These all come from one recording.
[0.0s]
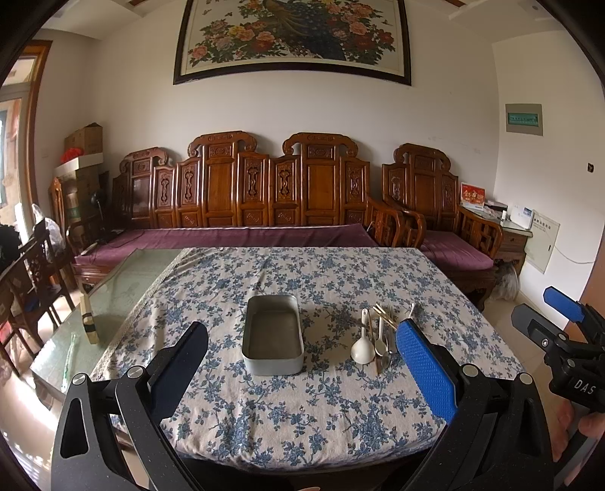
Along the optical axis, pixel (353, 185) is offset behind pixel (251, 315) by 97.7 cm.
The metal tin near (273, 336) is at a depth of 51.9 cm.
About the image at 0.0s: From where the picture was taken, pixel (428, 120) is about 139.2 cm away.
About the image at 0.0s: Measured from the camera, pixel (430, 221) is 158.6 cm away.
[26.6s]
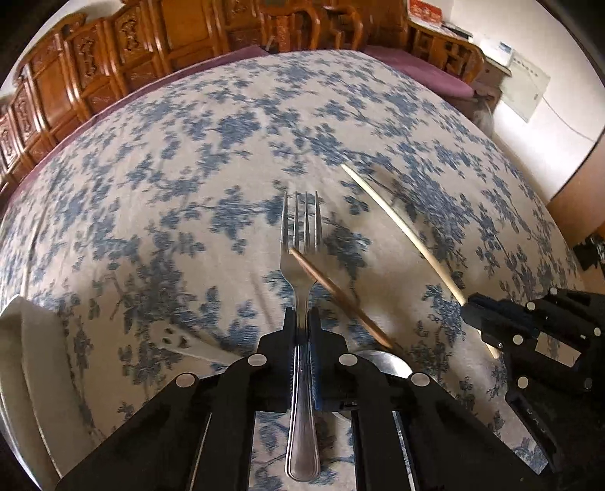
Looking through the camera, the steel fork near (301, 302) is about 13.2 cm away.
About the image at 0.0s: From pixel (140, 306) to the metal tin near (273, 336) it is 43.1 cm.
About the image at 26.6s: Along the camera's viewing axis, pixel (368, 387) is 6.4 cm out.
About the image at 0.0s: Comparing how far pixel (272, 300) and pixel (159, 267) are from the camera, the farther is pixel (159, 267).
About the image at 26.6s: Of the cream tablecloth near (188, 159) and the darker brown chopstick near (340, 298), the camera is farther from the cream tablecloth.
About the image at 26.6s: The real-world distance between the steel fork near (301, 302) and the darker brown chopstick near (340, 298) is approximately 2.4 cm.
